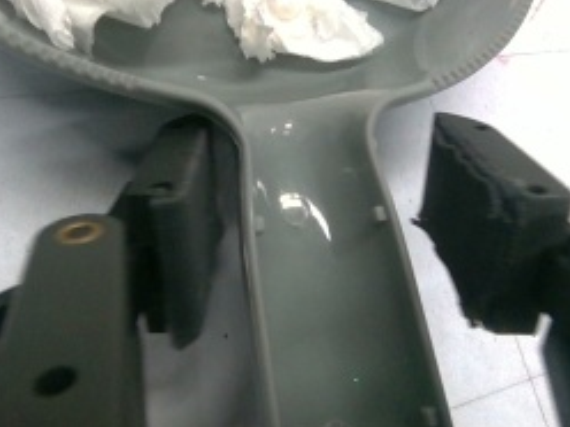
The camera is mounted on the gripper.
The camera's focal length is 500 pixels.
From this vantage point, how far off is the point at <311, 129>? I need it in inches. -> 3.8
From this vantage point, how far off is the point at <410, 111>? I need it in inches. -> 5.3
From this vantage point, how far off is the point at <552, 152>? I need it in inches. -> 5.9
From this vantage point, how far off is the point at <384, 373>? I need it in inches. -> 3.1
